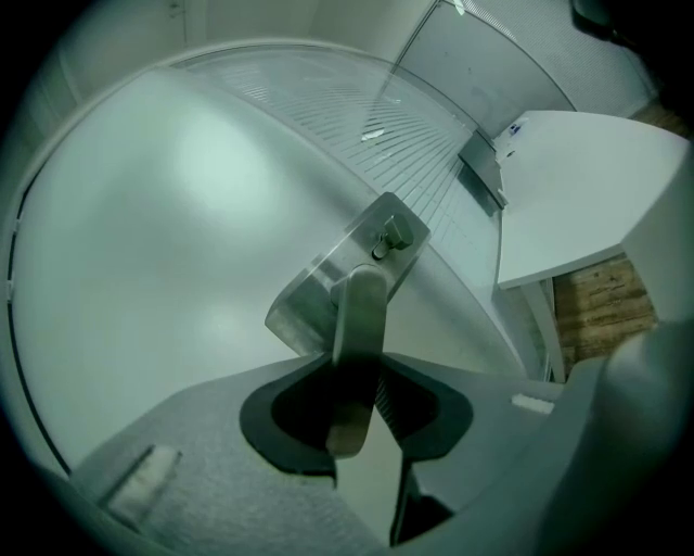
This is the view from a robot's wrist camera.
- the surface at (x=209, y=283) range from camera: 14.7 centimetres.
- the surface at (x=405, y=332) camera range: 21.7 centimetres.
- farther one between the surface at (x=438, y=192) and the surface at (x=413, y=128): The surface at (x=413, y=128).
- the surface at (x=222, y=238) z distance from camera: 16.3 centimetres.
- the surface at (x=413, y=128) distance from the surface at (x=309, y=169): 46.5 centimetres.
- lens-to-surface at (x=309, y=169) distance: 23.2 centimetres.
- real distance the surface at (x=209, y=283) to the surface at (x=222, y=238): 5.6 centimetres.
